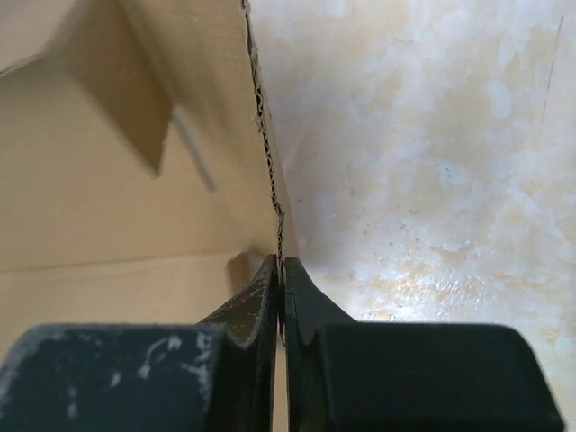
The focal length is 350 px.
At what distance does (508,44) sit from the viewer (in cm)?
22.9

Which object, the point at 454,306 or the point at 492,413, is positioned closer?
the point at 492,413

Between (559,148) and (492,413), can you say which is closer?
(492,413)

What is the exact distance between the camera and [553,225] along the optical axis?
0.756 feet

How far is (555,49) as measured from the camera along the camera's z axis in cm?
22.4

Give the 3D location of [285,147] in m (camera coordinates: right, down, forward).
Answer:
(-0.002, -0.052, 0.256)

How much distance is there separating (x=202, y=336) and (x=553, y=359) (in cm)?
28.8

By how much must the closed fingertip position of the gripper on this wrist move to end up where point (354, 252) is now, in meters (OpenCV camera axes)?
(0.051, 0.004, 0.104)

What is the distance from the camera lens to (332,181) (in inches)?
9.94

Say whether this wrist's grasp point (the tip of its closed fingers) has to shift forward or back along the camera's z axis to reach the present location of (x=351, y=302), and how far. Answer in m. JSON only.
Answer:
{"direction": "forward", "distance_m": 0.106}

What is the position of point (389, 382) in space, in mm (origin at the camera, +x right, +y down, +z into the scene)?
(9, 15, 31)

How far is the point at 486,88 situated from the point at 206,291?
24.8 centimetres

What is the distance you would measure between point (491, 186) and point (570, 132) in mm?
58

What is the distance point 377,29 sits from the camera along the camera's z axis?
241 mm

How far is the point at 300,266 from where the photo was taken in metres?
0.13

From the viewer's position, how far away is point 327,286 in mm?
258

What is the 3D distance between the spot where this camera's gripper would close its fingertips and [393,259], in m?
0.13

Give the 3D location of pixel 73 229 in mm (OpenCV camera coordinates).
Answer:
(-169, 9, 276)

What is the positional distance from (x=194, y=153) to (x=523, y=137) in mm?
212

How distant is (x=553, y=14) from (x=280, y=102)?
0.604 feet

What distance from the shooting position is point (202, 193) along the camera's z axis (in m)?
0.24

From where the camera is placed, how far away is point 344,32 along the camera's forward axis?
245 millimetres

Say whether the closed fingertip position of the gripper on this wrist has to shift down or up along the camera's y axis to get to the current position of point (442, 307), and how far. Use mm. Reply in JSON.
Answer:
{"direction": "down", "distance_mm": 42}

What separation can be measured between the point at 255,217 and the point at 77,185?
12.6 cm
